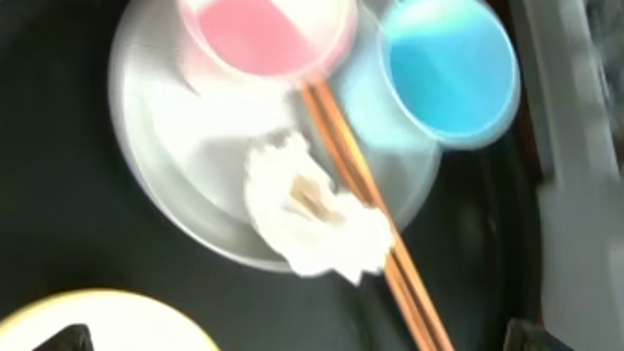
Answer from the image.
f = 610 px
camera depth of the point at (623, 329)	342 mm
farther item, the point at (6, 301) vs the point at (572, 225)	the point at (572, 225)
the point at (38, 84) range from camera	303 mm
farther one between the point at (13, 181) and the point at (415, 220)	the point at (415, 220)
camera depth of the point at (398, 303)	330 mm
